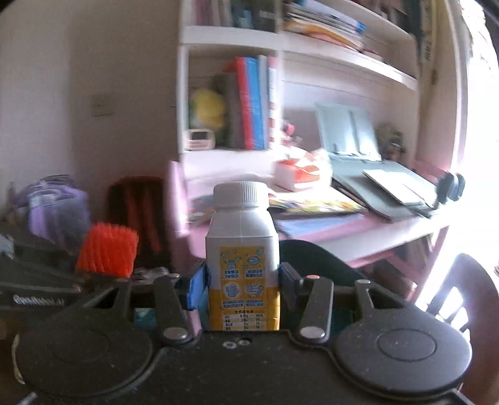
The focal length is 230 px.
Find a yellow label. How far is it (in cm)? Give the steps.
Location: (243, 262)
Opposite edges: (221, 288), (278, 288)
Apparent span = 278 - 221 = 57 px
Physical span ≈ 3.0 cm
Distance from the camera = focal length × physical span / apparent span = 230 × 3.0 / 57 = 12.1 cm
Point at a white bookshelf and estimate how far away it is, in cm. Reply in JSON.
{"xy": [281, 40], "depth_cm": 56.4}
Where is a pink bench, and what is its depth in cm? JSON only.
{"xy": [359, 237], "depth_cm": 44.4}
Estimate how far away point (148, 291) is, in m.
0.081
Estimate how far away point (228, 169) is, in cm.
66.7
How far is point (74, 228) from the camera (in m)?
0.613
